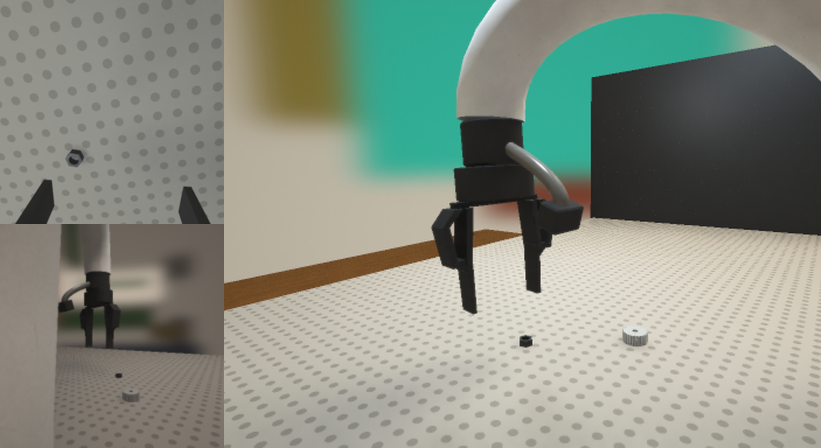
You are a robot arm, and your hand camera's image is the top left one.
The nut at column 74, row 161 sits 4 in from the gripper's fingertips.
